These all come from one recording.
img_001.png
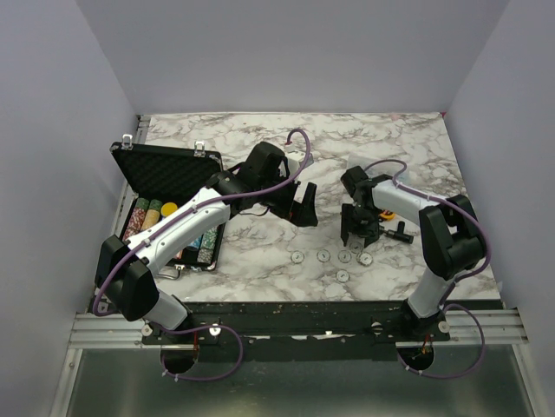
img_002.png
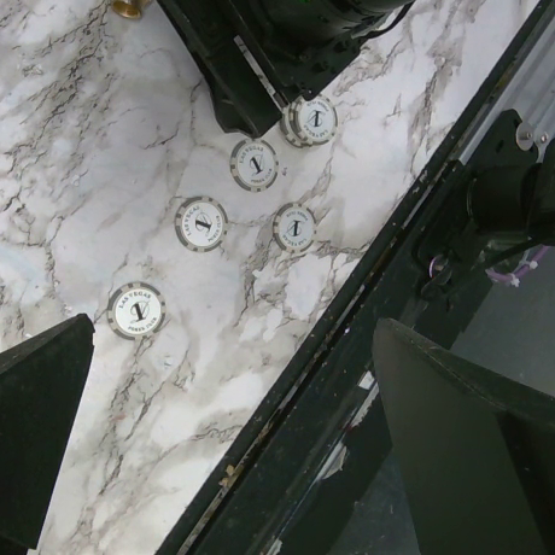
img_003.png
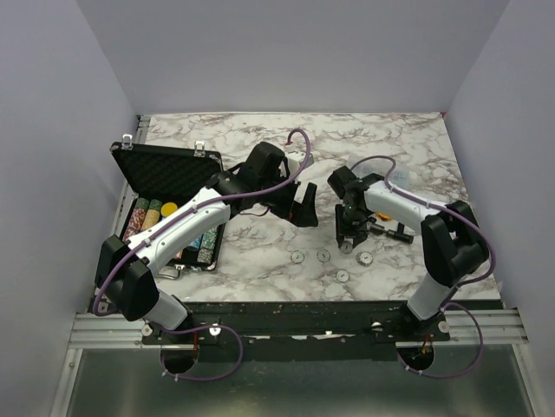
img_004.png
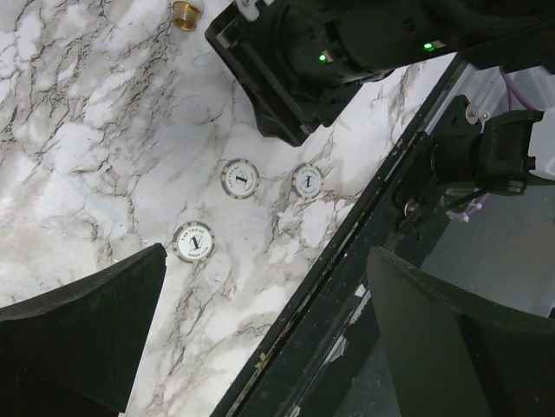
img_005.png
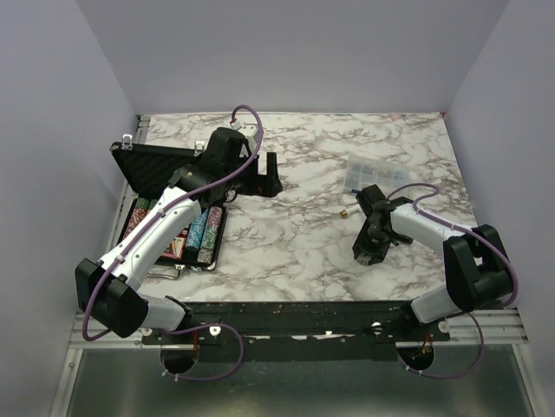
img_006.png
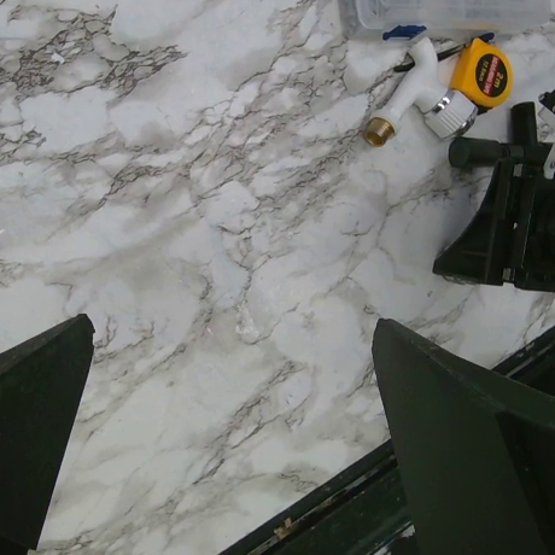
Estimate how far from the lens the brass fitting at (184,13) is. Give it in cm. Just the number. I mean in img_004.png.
28.3
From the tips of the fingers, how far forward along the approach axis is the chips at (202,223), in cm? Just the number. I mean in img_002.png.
16.5
